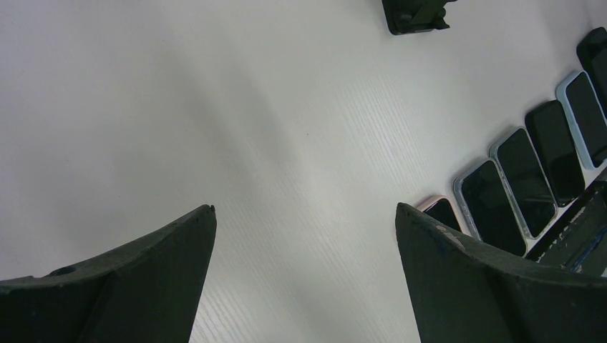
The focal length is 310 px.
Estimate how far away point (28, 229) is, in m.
0.22
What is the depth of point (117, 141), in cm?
24.0
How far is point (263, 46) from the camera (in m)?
0.29
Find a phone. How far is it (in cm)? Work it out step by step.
Position in the image: (549, 131)
Opposite edges: (540, 105), (572, 200)
Size in the image = sqrt((572 - 540)^2 + (200 - 105)^2) = 100 px
True size: about 15.2 cm
Depth = focal length * true size / size in the image = 310 * 15.2 / 100 = 47.1 cm
